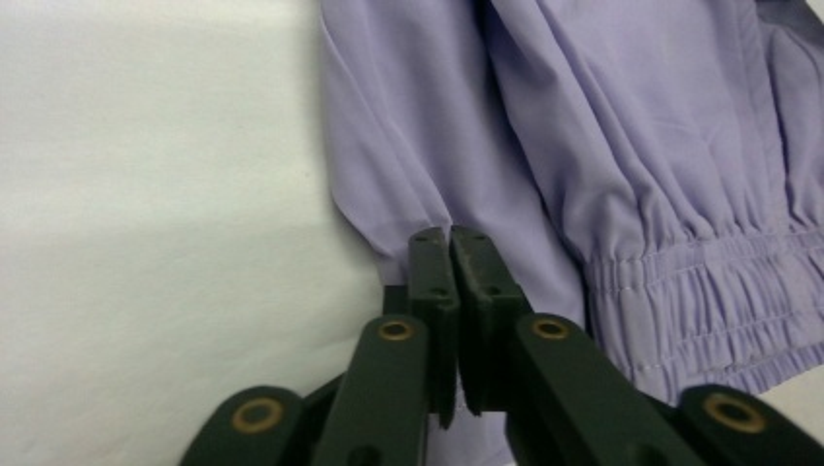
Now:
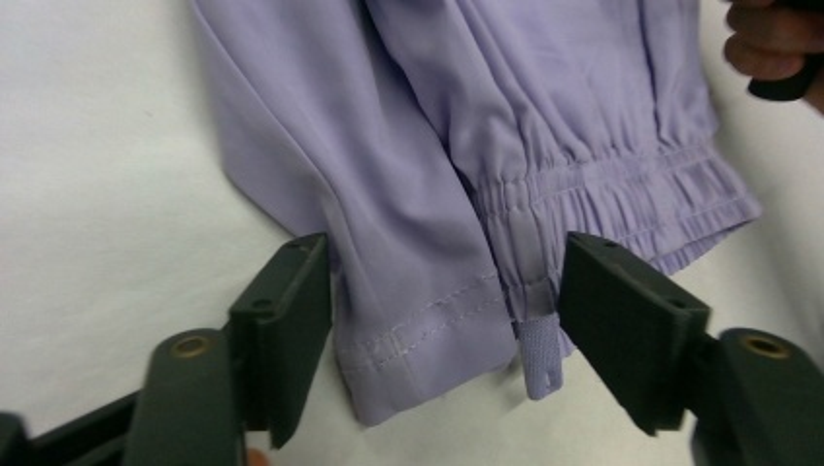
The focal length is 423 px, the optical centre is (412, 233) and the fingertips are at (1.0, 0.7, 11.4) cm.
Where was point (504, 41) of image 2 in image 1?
[625, 115]
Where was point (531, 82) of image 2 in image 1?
[652, 154]
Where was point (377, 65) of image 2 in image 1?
[493, 132]
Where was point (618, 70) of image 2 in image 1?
[744, 141]
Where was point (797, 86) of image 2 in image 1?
out of view
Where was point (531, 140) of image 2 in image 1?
[652, 220]
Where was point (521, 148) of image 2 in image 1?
[640, 227]
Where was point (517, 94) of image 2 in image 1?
[639, 173]
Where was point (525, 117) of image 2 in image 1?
[647, 198]
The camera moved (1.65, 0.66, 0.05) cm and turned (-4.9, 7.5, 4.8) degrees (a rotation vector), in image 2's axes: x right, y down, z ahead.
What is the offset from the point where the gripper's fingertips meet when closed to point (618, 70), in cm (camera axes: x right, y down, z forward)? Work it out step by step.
Same point in image 1: (744, 141)
Lens distortion: small
Without the rotation = (744, 141) rotated by (4.9, -7.5, -4.8) degrees = (660, 88)
Shift in x = 660 - 618 = 42 px
Pixels from centre = 660 - 412 = 248 px
Depth = (focal length * move right - pixels from centre * move ahead) / shift = (423 * 1.65 - 248 * 0.05) / 42 = (697.95 - 12.4) / 42 = 685.55 / 42 = 16.3 cm
Right of the camera = (x - centre x) * depth / focal length = (618 - 412) * 16.3 / 423 = 7.9 cm
Down from the camera = (y - centre y) * depth / focal length = (70 - 233) * 16.3 / 423 = -6.3 cm
Offset = (right, down, depth) - fingertips = (7.9, -6.3, 16.3) - (1.0, 0.7, 11.4) = (6.9, -7.0, 4.9) cm
Is that point where the fingertips would close? no
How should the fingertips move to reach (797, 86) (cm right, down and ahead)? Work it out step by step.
Same point in image 1: out of view, so can't triangulate
Depth: about 20.2 cm
Right of the camera: about 18.6 cm
Down from the camera: about -7.1 cm
Offset = (right, down, depth) - fingertips = (18.6, -7.1, 20.2) - (1.0, 0.7, 11.4) = (17.6, -7.8, 8.8) cm
Is that point where the fingertips would close? no
